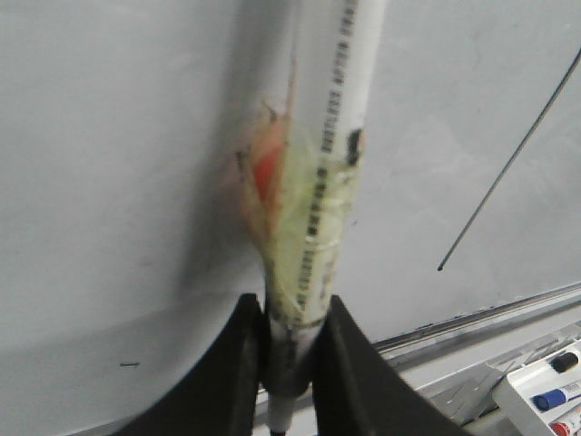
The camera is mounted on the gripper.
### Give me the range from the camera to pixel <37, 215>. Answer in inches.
3.3

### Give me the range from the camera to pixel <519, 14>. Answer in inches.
4.6

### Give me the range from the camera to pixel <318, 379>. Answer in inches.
3.8

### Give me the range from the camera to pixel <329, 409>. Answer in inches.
3.3

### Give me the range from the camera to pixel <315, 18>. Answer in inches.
2.9

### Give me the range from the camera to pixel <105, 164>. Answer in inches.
3.3

